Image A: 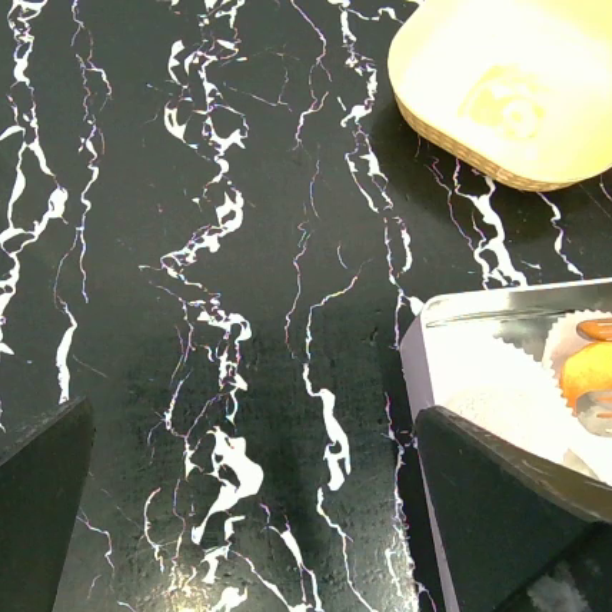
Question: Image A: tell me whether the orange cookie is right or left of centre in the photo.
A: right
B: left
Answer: A

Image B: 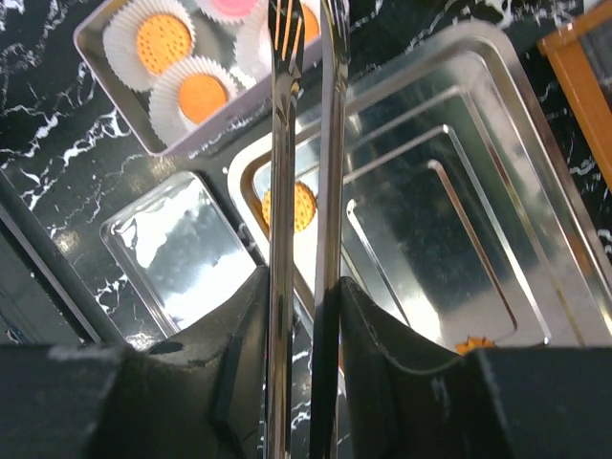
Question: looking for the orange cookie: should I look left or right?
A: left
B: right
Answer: A

